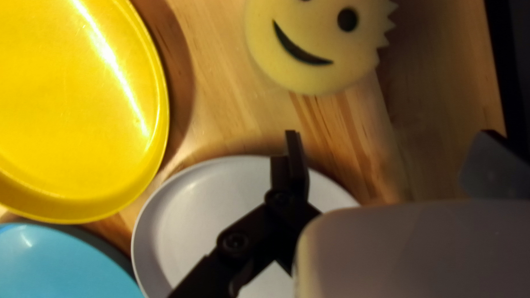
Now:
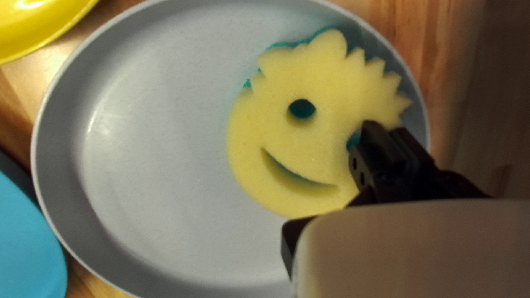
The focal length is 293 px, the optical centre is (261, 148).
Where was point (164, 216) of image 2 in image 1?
hidden
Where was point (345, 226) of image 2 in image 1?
on the gripper
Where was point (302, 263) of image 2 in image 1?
on the gripper
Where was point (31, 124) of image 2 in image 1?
[129, 232]
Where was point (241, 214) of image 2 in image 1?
[260, 279]
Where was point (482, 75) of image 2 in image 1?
[415, 169]
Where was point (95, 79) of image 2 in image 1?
[157, 207]
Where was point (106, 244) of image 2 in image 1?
out of view
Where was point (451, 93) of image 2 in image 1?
[394, 184]
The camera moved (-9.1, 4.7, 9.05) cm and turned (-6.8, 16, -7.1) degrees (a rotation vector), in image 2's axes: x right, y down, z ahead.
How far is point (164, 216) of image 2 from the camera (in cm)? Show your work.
Same point in image 1: hidden, so can't triangulate
Depth by eye ~ 22.3 cm
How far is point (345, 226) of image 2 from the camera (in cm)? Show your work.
Same point in image 1: it moves with the camera, so can't triangulate
Depth by eye ~ 7.3 cm
